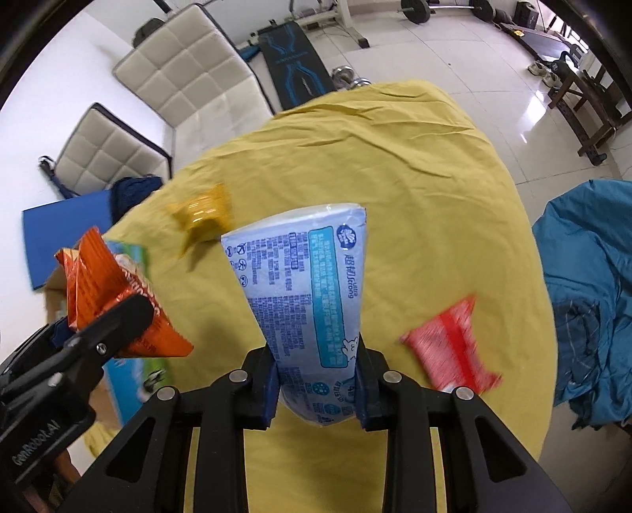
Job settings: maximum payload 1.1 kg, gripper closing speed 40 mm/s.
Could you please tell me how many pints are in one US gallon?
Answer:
Eight pints
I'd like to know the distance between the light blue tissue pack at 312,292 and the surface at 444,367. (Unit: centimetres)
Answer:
about 17.0 cm
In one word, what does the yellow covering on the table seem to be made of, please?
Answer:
Fabric
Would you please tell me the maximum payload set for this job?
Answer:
The maximum payload is set to 1.1 kg.
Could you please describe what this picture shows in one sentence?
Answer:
A black gripper holds a light blue and white packet over a round table with a yellow cloth, with snack bags on the table and chairs and exercise equipment around it.
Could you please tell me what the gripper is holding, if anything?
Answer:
A light blue and white packet
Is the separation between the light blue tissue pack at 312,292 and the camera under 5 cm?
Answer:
no
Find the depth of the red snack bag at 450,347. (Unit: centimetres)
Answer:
about 18.0 cm
